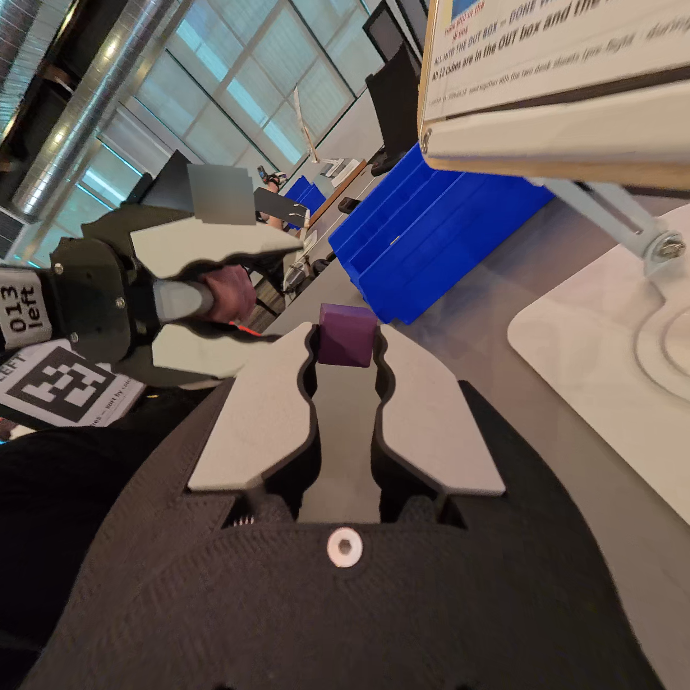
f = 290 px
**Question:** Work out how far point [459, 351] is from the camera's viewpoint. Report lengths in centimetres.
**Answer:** 29.2 centimetres

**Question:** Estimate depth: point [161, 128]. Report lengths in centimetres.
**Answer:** 401.7 centimetres

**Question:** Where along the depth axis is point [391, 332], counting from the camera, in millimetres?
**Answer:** 120 millimetres

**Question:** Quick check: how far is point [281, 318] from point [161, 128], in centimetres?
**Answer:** 499.4 centimetres

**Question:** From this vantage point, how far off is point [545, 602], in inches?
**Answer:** 1.7 inches

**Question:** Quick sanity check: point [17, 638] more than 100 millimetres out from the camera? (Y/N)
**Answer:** Y

